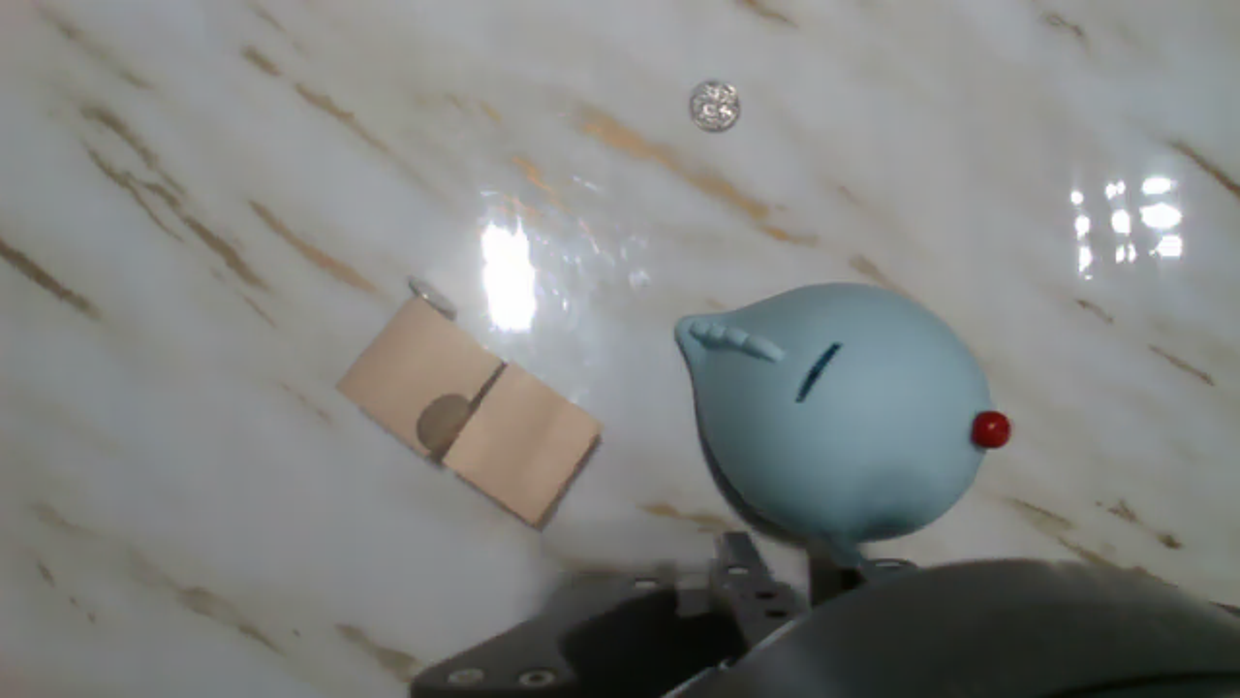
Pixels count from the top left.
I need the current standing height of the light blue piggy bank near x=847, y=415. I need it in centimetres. 10.9
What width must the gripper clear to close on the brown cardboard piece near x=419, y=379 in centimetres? 4.8
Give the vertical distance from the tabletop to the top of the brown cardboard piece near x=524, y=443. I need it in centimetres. 4.8
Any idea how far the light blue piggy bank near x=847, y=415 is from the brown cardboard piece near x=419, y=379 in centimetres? 17.2
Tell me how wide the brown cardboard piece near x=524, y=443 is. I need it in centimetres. 4.7
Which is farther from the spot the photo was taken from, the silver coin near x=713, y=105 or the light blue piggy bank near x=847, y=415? silver coin
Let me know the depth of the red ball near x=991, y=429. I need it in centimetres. 31.5
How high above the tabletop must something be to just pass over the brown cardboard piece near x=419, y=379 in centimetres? 4.9
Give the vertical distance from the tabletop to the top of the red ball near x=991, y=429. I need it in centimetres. 11.2
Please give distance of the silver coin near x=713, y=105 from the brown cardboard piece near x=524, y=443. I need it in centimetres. 19.2
